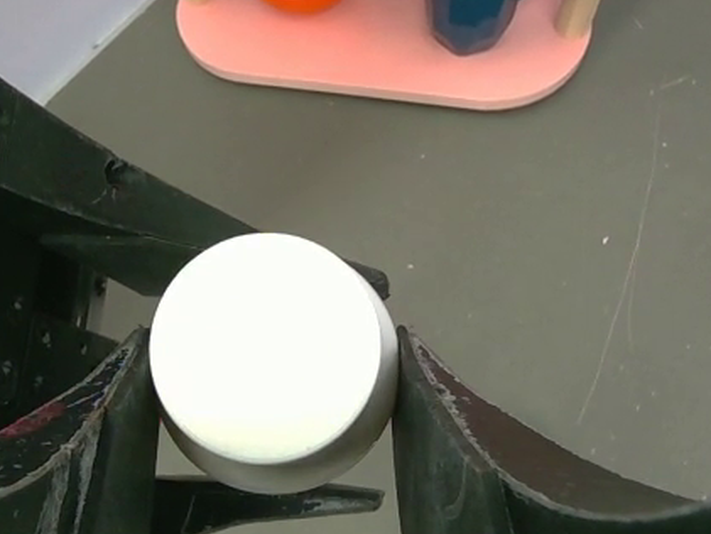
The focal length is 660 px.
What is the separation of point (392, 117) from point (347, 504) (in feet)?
1.630

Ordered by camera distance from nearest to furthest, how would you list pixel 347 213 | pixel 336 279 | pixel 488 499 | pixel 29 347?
pixel 488 499 → pixel 336 279 → pixel 29 347 → pixel 347 213

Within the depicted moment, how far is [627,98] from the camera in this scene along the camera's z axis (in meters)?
0.610

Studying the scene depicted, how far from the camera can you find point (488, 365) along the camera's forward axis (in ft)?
1.742

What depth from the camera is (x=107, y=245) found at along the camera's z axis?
0.494 ft

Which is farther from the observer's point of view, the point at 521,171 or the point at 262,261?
the point at 521,171

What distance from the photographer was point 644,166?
0.585 m

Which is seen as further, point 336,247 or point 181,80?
point 181,80

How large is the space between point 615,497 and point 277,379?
57mm

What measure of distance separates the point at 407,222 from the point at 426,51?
0.162 m

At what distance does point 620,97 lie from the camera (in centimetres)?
61.1

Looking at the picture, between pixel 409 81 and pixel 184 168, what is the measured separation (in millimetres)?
223

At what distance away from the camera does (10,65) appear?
0.649m

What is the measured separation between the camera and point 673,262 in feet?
1.810

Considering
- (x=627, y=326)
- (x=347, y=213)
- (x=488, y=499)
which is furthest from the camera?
(x=347, y=213)

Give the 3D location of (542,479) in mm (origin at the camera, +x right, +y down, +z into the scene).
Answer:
(21, 23, 75)

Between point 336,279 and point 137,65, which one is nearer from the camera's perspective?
point 336,279

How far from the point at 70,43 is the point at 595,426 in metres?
0.637

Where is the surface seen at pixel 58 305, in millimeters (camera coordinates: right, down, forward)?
(-84, 11, 181)

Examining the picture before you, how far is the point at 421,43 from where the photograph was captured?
61.3cm

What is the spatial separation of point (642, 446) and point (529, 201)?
0.694ft

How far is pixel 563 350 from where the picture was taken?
0.532m

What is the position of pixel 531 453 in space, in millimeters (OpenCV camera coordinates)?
(22, 23, 85)
